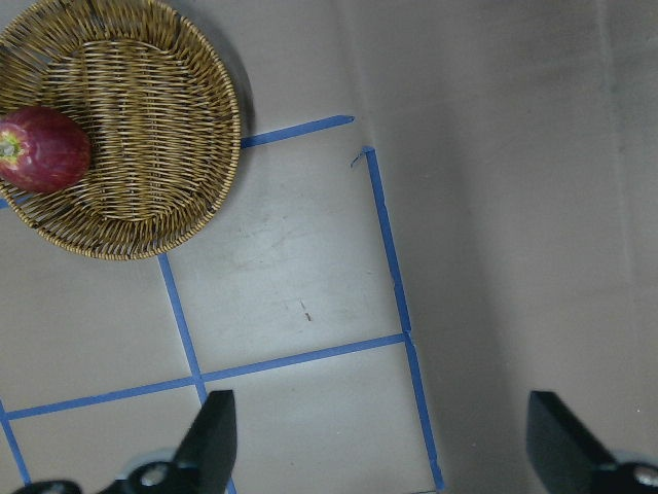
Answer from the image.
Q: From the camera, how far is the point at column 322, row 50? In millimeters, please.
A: 468 millimeters
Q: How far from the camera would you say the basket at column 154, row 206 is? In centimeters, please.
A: 49.3 centimeters
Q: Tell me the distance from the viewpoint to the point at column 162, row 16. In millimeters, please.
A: 436 millimeters
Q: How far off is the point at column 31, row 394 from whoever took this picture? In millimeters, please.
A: 539 millimeters
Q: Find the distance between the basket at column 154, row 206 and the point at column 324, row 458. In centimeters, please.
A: 33.6 centimeters
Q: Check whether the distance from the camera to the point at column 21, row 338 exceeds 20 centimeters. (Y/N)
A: Y
